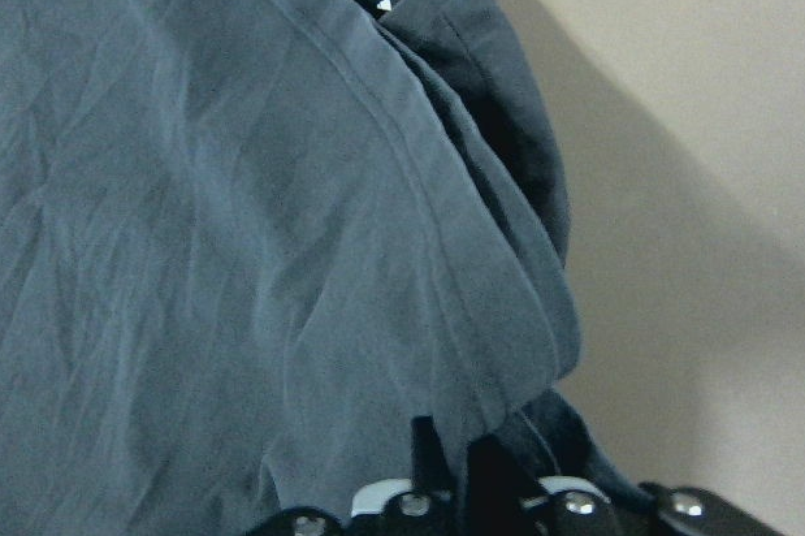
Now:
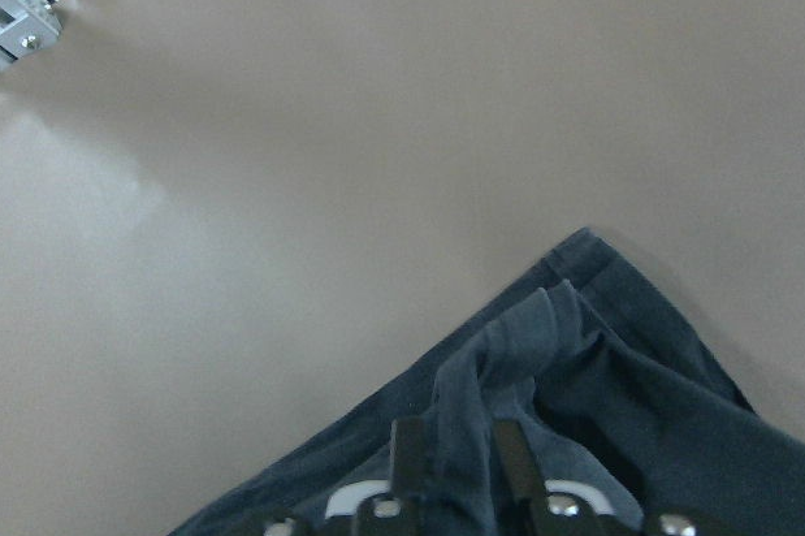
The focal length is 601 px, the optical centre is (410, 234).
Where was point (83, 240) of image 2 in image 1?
out of view
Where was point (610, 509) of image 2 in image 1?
on the gripper
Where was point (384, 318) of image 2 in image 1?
out of view
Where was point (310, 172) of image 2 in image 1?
out of view
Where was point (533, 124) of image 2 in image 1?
out of view
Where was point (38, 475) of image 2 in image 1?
out of view
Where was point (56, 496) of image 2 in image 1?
out of view
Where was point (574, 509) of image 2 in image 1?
on the gripper
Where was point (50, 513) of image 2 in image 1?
out of view
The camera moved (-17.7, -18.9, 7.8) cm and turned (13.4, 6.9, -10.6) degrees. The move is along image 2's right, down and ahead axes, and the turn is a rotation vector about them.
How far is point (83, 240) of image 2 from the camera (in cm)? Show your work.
In image 1: out of view, so can't triangulate
Estimated depth ≈ 36.7 cm
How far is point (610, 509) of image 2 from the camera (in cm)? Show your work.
In image 1: it moves with the camera, so can't triangulate
Estimated depth ≈ 11.1 cm
